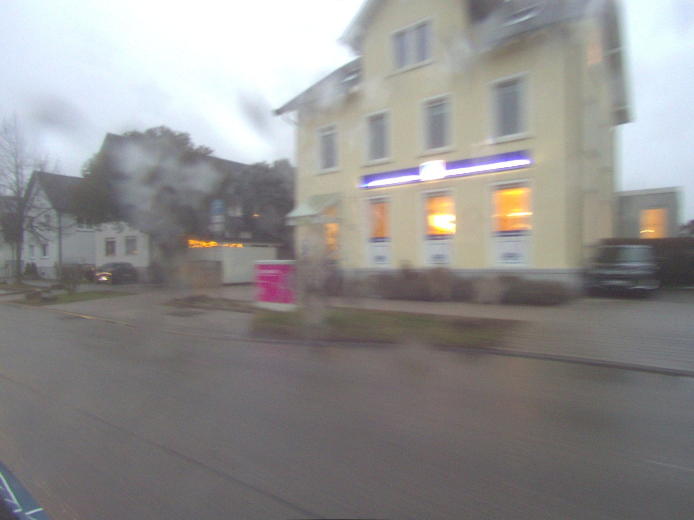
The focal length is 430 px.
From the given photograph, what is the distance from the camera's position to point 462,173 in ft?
51.7

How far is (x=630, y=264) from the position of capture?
41.7 feet

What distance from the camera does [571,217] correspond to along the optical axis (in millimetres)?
13657

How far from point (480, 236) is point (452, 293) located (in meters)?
3.03

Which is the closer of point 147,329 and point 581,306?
point 147,329

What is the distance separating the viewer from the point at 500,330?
8658mm

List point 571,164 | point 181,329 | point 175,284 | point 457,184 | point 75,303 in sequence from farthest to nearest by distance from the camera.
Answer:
point 175,284 → point 75,303 → point 457,184 → point 571,164 → point 181,329

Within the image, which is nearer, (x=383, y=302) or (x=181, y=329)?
(x=181, y=329)

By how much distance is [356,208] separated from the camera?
18788 mm

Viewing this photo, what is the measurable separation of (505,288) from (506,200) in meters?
4.04

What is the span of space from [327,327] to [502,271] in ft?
25.8

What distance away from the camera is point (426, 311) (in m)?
12.1

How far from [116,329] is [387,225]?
1114 cm

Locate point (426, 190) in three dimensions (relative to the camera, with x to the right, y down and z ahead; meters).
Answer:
(3.07, -2.62, 16.74)

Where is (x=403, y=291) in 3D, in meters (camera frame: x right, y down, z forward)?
(1.90, 1.02, 14.53)

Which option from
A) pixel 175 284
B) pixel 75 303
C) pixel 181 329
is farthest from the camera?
pixel 175 284

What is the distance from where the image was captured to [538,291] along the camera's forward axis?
487 inches

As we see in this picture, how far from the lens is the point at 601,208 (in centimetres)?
1815

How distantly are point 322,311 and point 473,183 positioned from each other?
8197mm

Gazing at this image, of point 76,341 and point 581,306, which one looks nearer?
point 76,341

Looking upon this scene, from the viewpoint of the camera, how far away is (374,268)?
18.6 meters

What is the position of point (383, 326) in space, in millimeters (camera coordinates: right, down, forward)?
(820, 1463, 9736)

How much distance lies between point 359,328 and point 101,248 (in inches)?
1217
